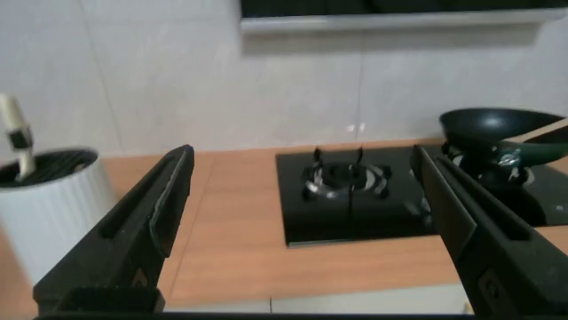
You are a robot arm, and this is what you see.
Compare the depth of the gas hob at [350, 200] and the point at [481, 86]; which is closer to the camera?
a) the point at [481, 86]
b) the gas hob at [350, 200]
b) the gas hob at [350, 200]
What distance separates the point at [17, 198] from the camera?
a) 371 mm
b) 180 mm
a) 371 mm
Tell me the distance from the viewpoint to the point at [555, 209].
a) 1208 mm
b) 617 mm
b) 617 mm
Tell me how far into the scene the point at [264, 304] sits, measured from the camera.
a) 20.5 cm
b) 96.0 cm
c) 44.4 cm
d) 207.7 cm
c) 44.4 cm
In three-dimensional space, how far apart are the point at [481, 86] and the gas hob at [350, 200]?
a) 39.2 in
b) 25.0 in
b) 25.0 in
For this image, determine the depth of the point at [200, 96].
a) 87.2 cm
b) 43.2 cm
a) 87.2 cm
